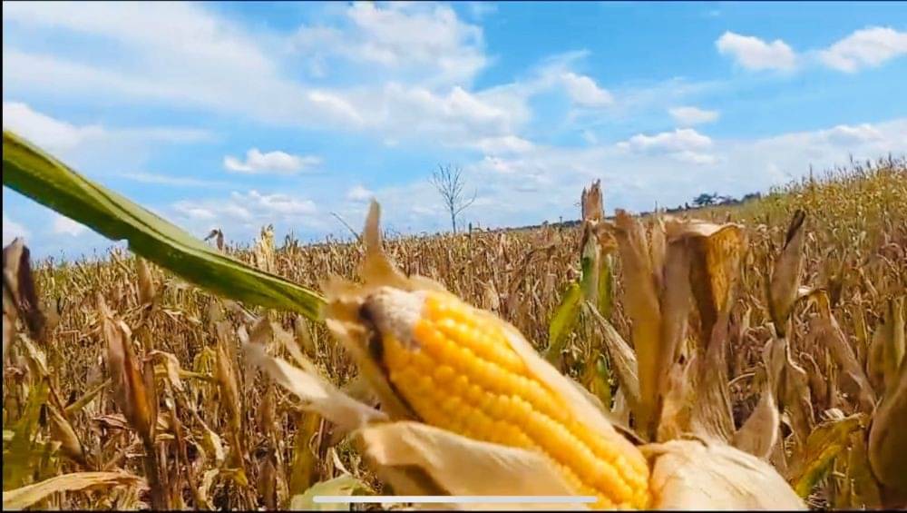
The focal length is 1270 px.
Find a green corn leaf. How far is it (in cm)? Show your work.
Position in the image: (824, 451)
Edge pixels: (794, 488), (857, 413)
Size in the image = sqrt((857 - 794)^2 + (488 - 413)^2) = 98 px
True size: about 11.1 cm
Depth = focal length * true size / size in the image = 1270 * 11.1 / 98 = 143.8 cm
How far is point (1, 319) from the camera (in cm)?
96.1
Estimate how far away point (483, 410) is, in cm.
100.6
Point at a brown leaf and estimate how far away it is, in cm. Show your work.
Position in the image: (642, 313)
Edge pixels: (629, 215), (651, 437)
Size in the image = sqrt((651 - 629)^2 + (437 - 215)^2) = 223 px
True size: about 21.2 cm
Depth = focal length * true size / size in the image = 1270 * 21.2 / 223 = 120.7 cm
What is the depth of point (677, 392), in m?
1.162
